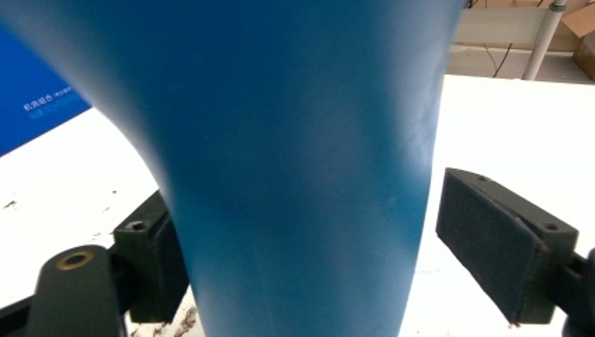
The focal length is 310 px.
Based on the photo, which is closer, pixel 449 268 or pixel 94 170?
pixel 449 268

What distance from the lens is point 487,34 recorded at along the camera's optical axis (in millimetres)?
1578

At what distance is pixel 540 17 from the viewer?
4.661 feet

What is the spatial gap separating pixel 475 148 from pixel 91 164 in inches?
11.86

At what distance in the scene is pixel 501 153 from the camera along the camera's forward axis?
0.215 m

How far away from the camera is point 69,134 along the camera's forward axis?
0.296 m

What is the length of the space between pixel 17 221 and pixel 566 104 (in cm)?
45.1

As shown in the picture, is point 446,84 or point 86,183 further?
point 446,84

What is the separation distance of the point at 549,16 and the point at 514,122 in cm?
144.6

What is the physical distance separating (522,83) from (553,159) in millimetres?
156

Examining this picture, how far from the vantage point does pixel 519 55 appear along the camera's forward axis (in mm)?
1754

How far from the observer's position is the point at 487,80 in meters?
0.334

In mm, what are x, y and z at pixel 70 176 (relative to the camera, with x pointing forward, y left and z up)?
(241, 180, -7)

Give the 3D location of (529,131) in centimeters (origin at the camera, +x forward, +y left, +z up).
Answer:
(23.3, -17.9, 2.8)

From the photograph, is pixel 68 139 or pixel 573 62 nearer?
pixel 68 139

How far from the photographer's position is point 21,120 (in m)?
0.281

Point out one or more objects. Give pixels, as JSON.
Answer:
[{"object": "bottle", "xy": [295, 141]}]

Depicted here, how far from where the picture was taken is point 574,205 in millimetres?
174
